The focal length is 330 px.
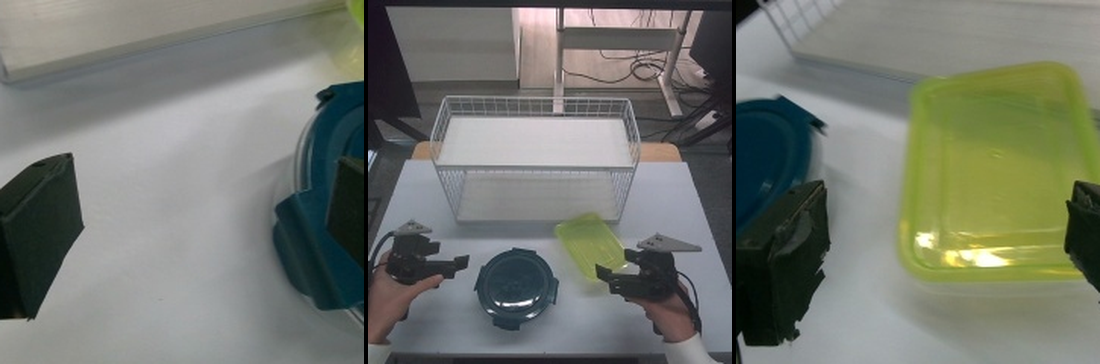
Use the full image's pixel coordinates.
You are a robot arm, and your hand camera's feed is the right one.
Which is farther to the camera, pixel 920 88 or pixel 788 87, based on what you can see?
pixel 788 87

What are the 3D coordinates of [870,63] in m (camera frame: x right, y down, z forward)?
(-0.050, -0.124, 0.342)

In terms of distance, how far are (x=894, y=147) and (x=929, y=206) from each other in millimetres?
106

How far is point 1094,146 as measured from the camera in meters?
0.182

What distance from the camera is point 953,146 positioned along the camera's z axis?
21.8cm

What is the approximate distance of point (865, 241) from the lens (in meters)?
0.241

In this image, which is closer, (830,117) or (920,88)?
(920,88)

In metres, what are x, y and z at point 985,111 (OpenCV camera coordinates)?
(0.046, -0.048, 0.225)

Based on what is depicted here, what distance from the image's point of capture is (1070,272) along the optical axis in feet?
0.481

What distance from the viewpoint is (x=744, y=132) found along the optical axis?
233 mm

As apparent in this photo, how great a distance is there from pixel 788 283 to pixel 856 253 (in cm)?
16.9

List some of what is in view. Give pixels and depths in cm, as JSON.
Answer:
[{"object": "yellow-green container", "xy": [992, 175], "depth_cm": 20.4}]

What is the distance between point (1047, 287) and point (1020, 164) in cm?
7.4

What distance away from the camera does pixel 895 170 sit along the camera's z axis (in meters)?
0.272

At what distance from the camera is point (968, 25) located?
13.16 inches

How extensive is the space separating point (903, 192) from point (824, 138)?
6.01 inches

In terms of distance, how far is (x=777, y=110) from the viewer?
0.238 m

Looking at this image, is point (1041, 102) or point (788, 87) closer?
point (1041, 102)
